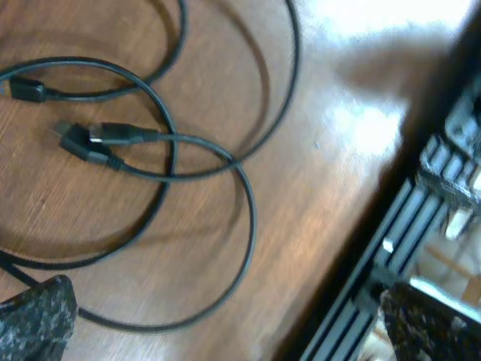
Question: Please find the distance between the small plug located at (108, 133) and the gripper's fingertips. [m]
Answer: 0.174 m

